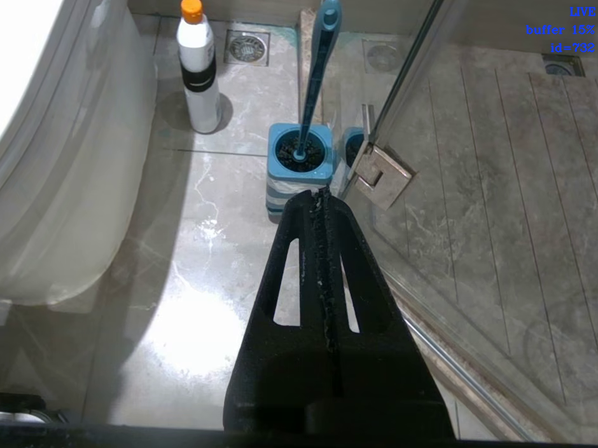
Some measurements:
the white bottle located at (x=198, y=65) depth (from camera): 664 mm
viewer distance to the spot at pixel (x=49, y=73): 343 mm
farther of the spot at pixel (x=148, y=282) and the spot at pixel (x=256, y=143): the spot at pixel (x=256, y=143)
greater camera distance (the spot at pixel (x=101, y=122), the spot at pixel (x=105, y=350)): the spot at pixel (x=105, y=350)
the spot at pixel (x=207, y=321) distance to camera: 690 mm
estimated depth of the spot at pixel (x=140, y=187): 763 mm
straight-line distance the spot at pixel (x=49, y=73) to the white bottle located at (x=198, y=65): 350 mm
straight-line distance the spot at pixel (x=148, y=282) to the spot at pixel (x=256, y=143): 343 mm
